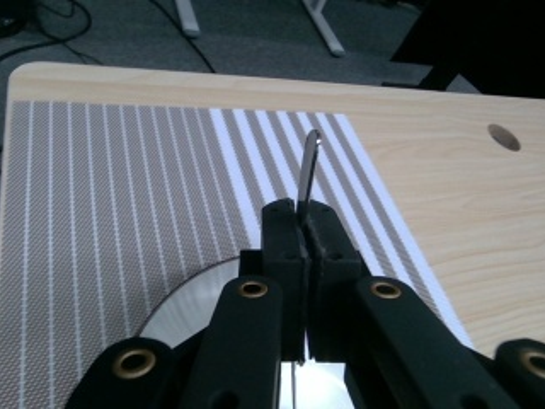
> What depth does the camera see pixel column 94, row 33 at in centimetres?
138.6 centimetres
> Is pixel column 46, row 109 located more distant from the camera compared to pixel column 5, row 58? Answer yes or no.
No
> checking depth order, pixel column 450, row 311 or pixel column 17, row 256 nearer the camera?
Pixel column 17, row 256
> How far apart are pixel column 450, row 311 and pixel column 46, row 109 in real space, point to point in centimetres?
35.1 centimetres
